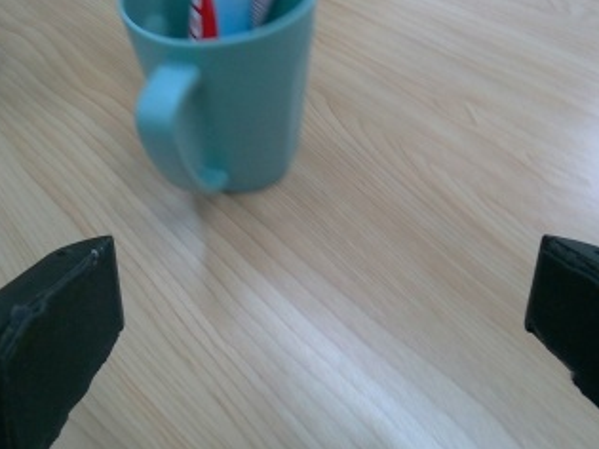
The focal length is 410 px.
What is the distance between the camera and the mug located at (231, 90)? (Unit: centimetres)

17 cm

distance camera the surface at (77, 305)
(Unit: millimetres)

69 mm

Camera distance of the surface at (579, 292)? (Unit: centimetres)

8 cm

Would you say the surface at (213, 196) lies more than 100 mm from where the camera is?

yes

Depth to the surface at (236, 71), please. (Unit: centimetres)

17 cm

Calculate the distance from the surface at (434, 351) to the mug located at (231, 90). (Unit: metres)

0.15 m

